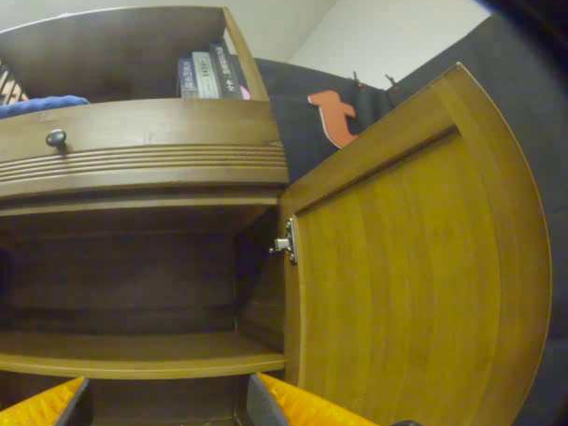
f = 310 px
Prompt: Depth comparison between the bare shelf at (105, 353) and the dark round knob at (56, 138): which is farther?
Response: The bare shelf lies farther out.

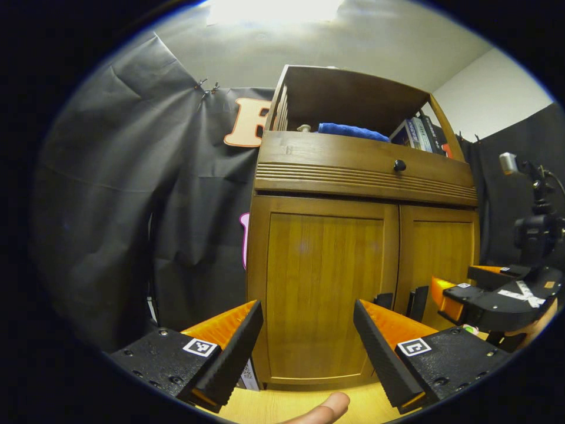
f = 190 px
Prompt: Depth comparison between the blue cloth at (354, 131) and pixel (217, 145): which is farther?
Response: Pixel (217, 145) lies farther out.

